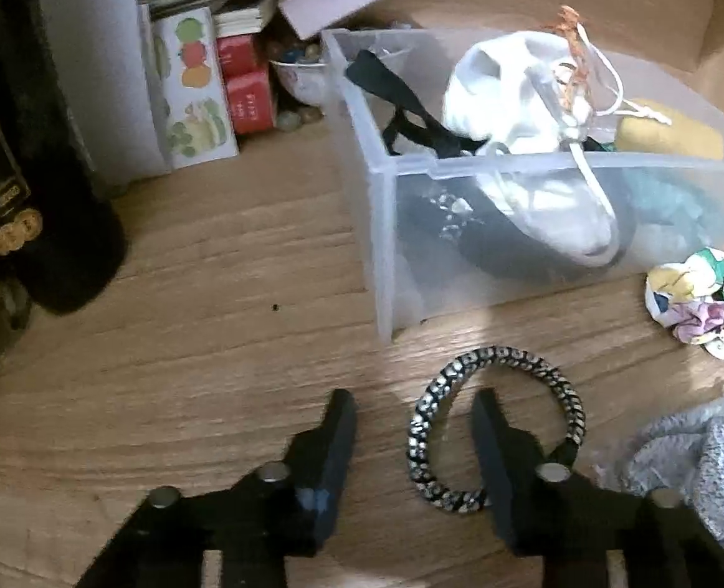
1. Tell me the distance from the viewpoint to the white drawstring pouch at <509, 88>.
0.117 m
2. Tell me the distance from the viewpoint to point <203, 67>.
0.189 m
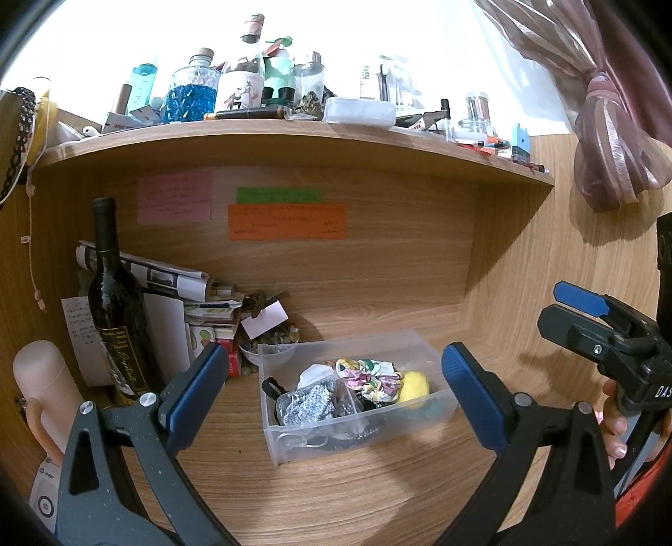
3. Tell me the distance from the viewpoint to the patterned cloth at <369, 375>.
0.268 m
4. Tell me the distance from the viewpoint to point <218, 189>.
0.384 m
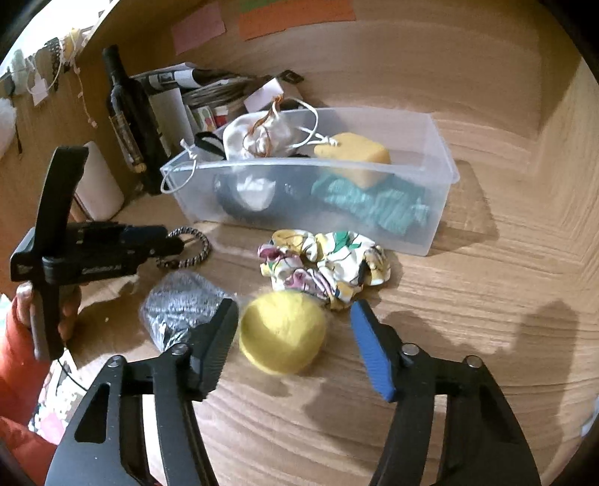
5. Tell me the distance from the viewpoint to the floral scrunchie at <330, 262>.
0.149 m
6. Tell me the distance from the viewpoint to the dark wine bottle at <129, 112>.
0.240 m
